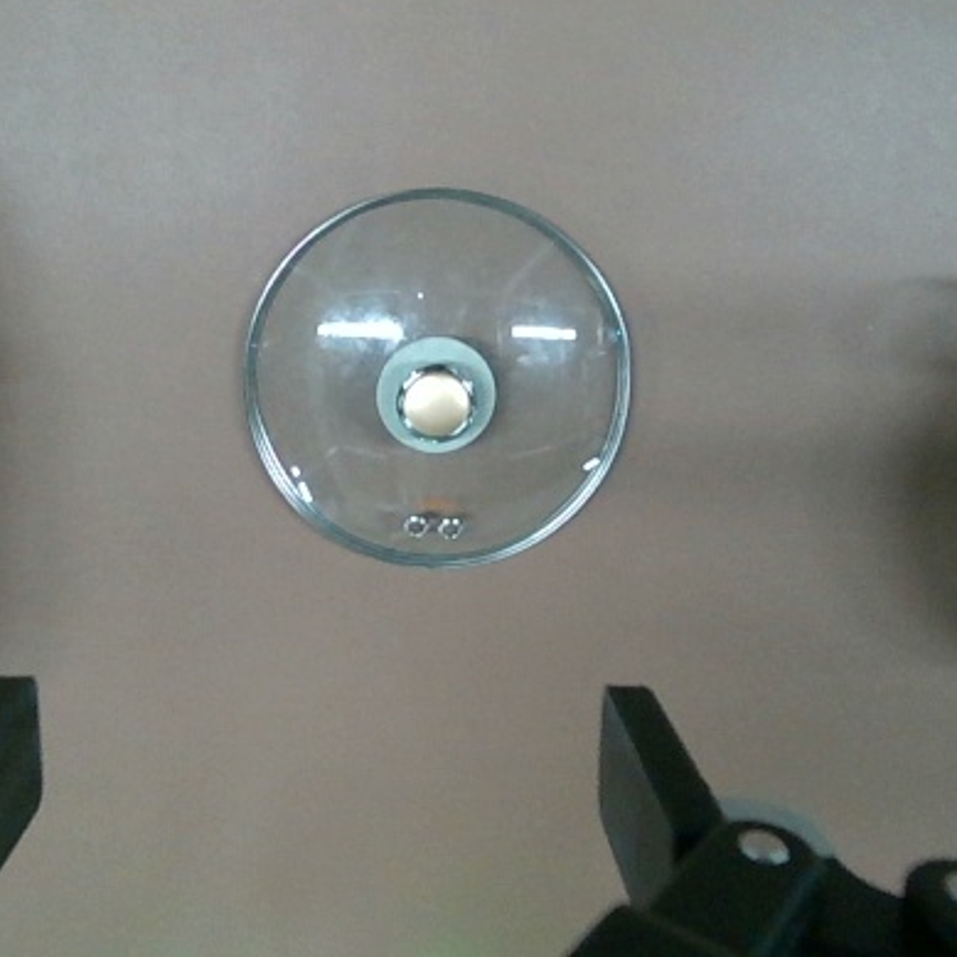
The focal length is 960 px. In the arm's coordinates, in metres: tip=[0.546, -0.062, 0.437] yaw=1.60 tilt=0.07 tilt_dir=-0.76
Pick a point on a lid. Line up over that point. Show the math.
Lid: at (441, 375)
Going straight down, the gripper lands at: (398, 386)
Error right in the picture ≈ 0.025 m
Error up in the picture ≈ 0.008 m
Picture right, in the arm's axes = (cos(yaw), sin(yaw)) = (cos(1.60), sin(1.60)) = (-0.029, 1.000)
Picture up, in the arm's axes = (-sin(yaw), cos(yaw)) = (-1.000, -0.029)
Move = error right × picture right + error up × picture up = 0.025 × (-0.029, 1.000) + 0.008 × (-1.000, -0.029) = (-0.009, 0.025) m
Target = tip + move = (0.546, -0.062) + (-0.009, 0.025) = (0.537, -0.037) m
Distance to move = √((-0.009)² + 0.025²) = 0.027 m
Lined up already (within 0.02 m)? 0.027 ≥ 0.02, so no
